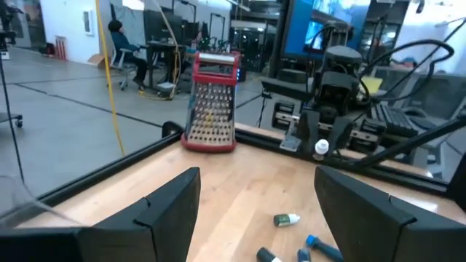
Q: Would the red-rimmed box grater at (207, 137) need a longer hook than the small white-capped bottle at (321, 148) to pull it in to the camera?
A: yes
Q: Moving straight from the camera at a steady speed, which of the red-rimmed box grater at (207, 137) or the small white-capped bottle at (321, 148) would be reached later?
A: the red-rimmed box grater
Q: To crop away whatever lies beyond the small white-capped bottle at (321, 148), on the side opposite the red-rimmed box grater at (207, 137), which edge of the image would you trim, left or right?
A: right
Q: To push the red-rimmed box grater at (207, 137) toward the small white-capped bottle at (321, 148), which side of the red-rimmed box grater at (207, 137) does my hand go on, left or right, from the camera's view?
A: left
